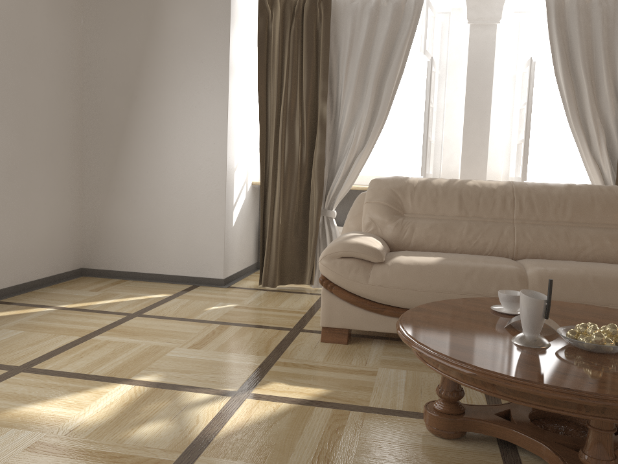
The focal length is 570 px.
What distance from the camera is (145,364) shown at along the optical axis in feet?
8.60

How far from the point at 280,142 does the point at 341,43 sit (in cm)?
86

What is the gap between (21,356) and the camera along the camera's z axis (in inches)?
105

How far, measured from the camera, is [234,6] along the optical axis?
4.29 metres

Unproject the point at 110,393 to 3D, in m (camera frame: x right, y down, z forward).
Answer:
(-0.78, 0.64, 2.27)

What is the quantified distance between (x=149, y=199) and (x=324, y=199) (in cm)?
136

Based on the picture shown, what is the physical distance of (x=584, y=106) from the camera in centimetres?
397

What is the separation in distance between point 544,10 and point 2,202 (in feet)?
14.3

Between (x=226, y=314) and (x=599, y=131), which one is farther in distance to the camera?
(x=599, y=131)

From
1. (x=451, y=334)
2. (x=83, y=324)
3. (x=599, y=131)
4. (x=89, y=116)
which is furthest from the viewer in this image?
(x=89, y=116)

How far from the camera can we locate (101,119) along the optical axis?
14.7ft

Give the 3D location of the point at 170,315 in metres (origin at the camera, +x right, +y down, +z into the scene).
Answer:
(-0.84, 0.51, 3.49)

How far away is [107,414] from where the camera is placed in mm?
2084

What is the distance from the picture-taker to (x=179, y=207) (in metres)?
4.43

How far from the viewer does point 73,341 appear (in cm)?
292

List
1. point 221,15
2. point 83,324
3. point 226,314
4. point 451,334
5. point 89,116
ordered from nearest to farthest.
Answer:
point 451,334 → point 83,324 → point 226,314 → point 221,15 → point 89,116

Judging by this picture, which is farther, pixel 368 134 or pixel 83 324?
pixel 368 134

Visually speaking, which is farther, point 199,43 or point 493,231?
point 199,43

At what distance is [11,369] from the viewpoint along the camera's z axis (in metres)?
2.49

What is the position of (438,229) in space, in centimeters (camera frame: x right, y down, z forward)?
(77, -1, 338)

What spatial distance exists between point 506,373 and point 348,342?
1619 mm

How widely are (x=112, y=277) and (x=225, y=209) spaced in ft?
3.59

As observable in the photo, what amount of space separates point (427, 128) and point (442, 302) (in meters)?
2.27
